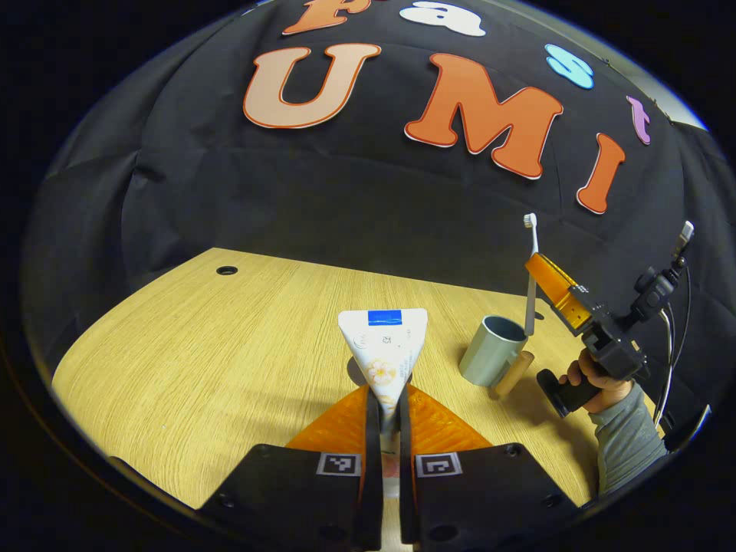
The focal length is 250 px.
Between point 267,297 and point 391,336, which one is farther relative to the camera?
point 267,297

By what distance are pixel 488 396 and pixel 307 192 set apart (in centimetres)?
59.7

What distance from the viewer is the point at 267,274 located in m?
0.557

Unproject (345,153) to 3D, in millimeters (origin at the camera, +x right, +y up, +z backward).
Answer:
(-56, 315, -493)

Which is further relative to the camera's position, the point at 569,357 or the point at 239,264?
the point at 239,264

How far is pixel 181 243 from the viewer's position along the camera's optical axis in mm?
584

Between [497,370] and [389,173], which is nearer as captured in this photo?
[497,370]

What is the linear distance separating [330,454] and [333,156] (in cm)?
57.9

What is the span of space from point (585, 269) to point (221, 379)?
1.100m

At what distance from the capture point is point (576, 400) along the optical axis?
0.161 meters

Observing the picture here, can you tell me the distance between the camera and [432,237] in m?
0.615

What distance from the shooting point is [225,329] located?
35.1 cm

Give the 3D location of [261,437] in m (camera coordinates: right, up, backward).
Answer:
(-0.121, -0.196, -0.193)

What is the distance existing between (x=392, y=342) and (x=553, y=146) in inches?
29.23

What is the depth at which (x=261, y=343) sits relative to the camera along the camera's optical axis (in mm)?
343

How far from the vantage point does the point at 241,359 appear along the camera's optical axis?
0.984 feet

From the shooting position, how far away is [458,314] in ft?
1.784

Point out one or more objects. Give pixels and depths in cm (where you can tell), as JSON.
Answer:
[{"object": "cup", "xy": [492, 350], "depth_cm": 30.4}, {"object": "tabletop", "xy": [203, 359], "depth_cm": 27.4}, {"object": "toothpaste", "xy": [385, 346], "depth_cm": 11.7}, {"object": "toothbrush", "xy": [530, 307]}]
